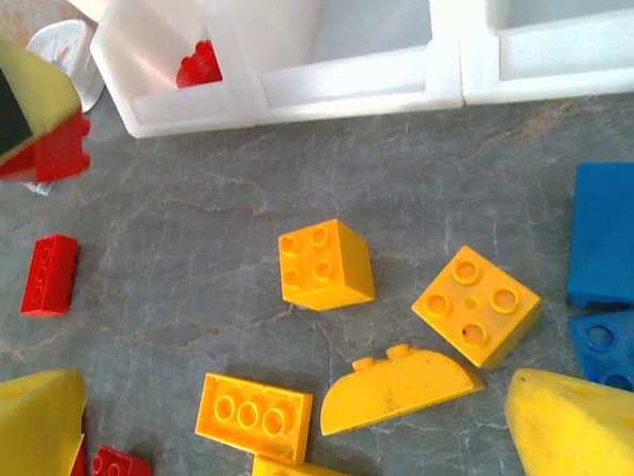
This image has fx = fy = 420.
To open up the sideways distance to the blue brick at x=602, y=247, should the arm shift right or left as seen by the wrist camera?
left
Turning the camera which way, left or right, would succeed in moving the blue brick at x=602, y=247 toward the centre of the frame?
right
